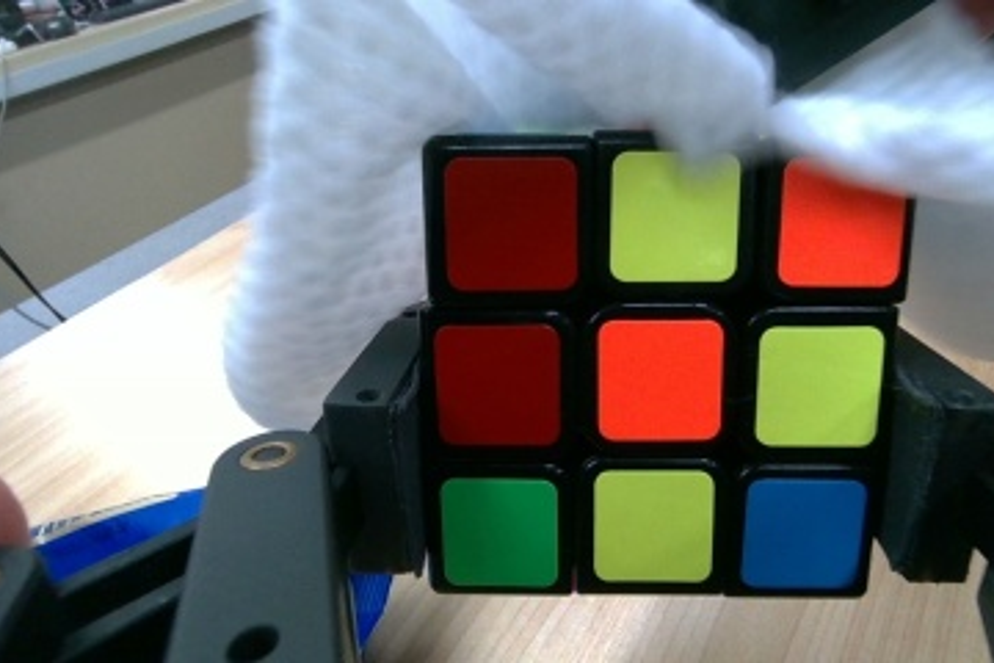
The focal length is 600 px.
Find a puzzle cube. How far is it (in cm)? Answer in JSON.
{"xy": [658, 363], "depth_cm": 7.6}
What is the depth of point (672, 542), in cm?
8.0
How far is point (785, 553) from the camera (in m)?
0.08
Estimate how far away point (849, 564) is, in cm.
8.0
